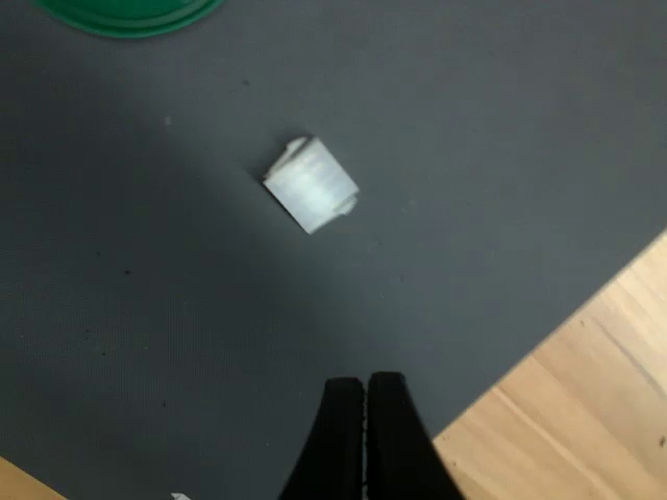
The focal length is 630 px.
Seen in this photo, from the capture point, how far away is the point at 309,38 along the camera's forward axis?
21.8 centimetres

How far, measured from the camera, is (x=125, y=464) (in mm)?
254

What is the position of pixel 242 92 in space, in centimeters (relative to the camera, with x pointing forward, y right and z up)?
(21.9, -3.2, 5.5)

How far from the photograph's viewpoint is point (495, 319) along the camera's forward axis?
25.8 centimetres

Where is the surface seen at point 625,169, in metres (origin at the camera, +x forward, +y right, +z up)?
(0.248, 0.113, 0.032)

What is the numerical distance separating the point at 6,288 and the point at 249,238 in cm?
8.7

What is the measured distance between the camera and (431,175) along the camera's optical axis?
0.24 meters

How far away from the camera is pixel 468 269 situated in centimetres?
25.0

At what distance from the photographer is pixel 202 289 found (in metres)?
0.24

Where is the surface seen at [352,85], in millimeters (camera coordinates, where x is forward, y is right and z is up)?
(225, 6, 59)

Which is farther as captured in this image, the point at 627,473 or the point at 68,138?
the point at 627,473

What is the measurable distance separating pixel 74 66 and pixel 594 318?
0.22 m

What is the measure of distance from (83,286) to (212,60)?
0.305 feet

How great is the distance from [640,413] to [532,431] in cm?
5.0

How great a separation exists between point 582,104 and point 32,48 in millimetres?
193

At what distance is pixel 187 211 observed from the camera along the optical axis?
0.23 m

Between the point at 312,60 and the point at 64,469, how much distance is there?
18.3cm

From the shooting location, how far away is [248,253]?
0.24 metres

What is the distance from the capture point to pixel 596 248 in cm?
25.6

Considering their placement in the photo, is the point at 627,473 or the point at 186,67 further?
the point at 627,473
